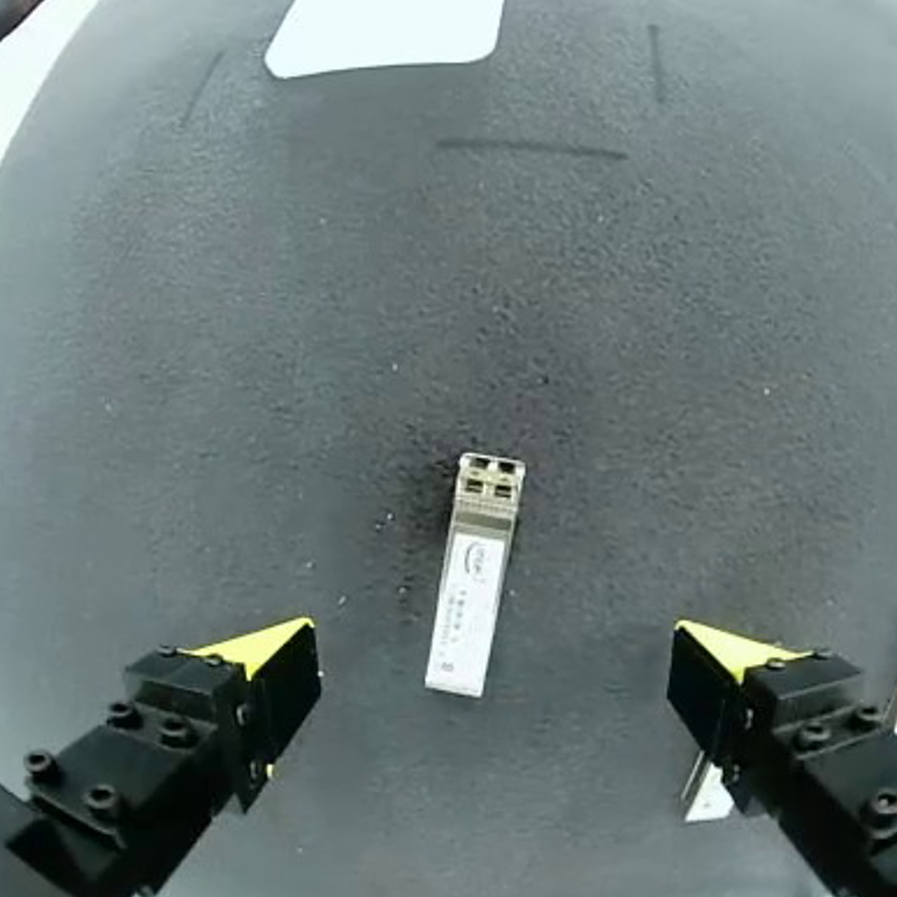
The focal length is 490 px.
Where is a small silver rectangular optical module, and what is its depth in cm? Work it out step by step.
Location: (470, 579)
Endpoints: (442, 569), (502, 580)
Size in pixels = sqrt((502 - 442)^2 + (580 - 569)^2) = 61 px
Physical size ≈ 1.4 cm
Depth = focal length * physical size / size in pixels = 490 * 1.4 / 61 = 11.2 cm
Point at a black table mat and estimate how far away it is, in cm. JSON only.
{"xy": [705, 300], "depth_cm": 11.4}
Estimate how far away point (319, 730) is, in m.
0.11
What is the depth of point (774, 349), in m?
0.11
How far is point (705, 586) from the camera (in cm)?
11.1
